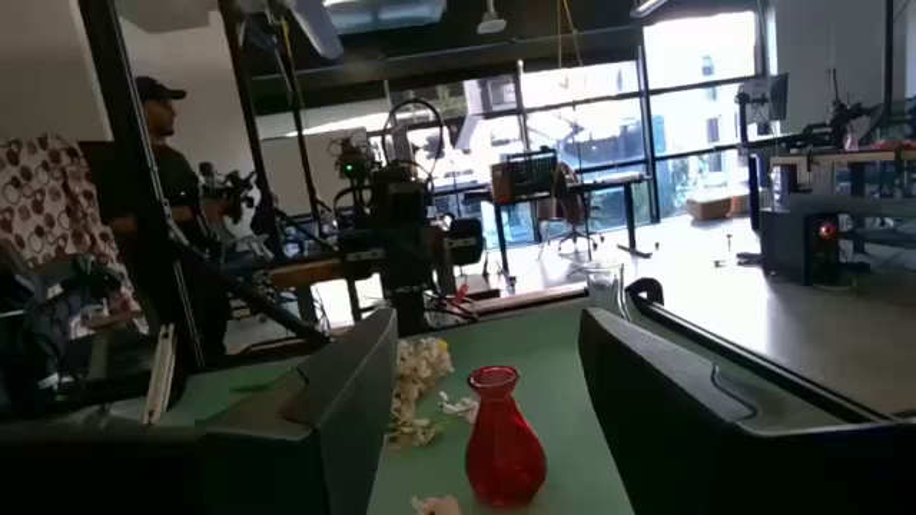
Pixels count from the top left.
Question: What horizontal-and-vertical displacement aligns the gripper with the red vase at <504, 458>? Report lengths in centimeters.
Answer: Right 2.7 cm and down 22.8 cm

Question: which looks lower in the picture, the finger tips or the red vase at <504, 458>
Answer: The red vase at <504, 458>

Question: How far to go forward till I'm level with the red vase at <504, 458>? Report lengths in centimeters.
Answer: 19.5 cm

